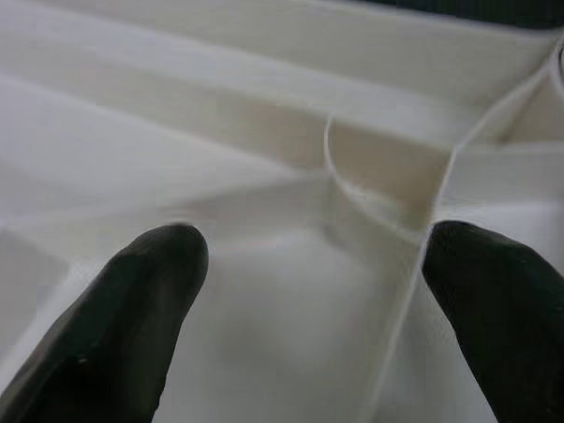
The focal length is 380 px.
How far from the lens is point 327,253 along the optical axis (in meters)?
0.119

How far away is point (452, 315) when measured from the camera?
8.6cm

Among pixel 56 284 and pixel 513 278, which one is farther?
pixel 56 284

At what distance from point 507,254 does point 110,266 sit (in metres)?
0.075

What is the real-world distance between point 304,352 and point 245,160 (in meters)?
0.079

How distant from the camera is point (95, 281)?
0.068 meters

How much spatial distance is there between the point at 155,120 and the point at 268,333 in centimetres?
11.8

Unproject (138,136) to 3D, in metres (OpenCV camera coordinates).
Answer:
(-0.067, -0.035, 0.176)

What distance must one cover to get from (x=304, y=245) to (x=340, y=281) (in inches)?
0.62

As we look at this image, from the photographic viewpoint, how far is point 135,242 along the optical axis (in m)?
0.081

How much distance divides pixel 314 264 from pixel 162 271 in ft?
0.191

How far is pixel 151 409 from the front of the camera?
0.070m

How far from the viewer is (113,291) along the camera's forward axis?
6.4 cm

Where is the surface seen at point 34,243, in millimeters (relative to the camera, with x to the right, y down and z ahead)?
(-84, 11, 127)

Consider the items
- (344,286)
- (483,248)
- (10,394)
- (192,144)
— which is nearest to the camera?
(10,394)

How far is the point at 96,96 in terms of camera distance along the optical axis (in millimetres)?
196

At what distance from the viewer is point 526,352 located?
0.063m

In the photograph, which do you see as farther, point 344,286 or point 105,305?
point 344,286

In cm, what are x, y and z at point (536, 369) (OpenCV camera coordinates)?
(4.1, 2.5, 6.1)

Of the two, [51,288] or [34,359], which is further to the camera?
[51,288]

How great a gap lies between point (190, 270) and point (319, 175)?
4.9 cm

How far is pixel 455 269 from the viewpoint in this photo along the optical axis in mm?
84

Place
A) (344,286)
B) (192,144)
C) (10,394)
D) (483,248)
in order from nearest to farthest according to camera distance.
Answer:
(10,394)
(483,248)
(344,286)
(192,144)
